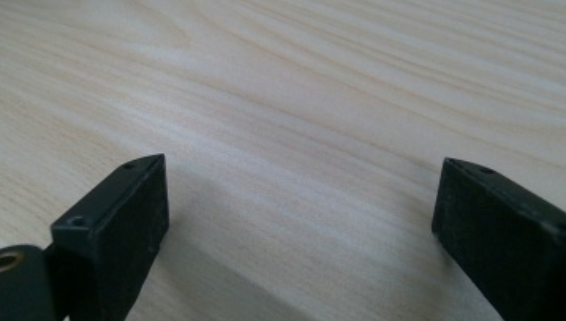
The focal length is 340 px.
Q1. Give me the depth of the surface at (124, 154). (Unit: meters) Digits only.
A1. 0.113

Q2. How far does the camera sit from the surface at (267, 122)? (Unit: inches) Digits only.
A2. 4.8

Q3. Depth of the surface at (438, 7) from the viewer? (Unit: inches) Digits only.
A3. 6.0

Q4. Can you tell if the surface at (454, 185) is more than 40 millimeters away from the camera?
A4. Yes

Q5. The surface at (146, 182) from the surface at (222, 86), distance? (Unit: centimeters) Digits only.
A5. 6.4

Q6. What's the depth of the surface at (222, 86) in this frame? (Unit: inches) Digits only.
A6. 5.0

